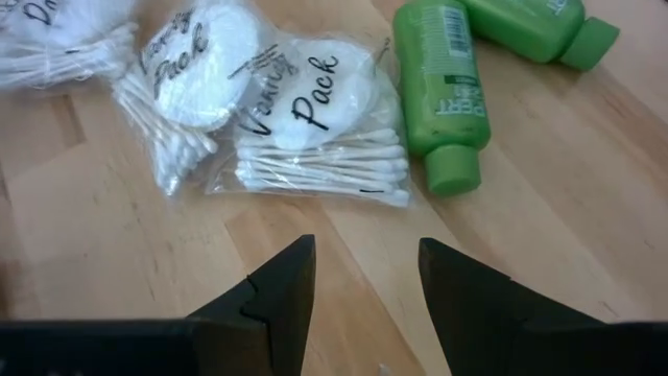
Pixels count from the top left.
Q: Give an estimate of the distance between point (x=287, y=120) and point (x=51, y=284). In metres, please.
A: 0.130 metres or so.
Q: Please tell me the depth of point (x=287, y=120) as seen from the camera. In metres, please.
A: Approximately 0.145 metres.
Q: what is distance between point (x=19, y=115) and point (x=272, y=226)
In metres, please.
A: About 0.157 metres, straight-line.
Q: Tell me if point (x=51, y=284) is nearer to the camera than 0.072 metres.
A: nope
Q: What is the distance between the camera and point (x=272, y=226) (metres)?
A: The depth is 0.157 metres.
